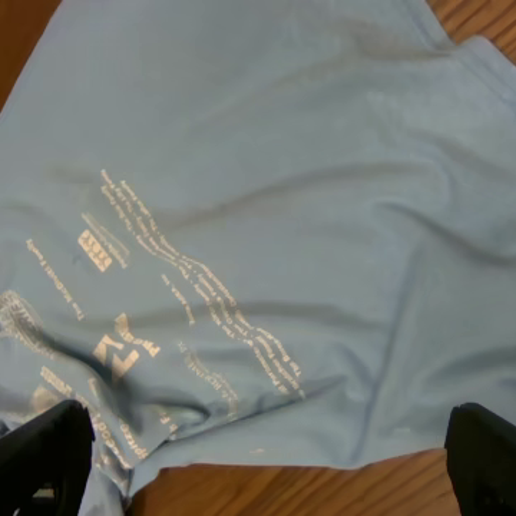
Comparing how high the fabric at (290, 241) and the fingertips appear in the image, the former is higher.
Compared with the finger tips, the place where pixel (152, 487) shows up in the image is lower.
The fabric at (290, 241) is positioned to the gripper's right.
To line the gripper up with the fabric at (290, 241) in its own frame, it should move 1.4 cm right and 5.5 cm down.
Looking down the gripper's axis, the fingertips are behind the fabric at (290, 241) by 22.9 cm.
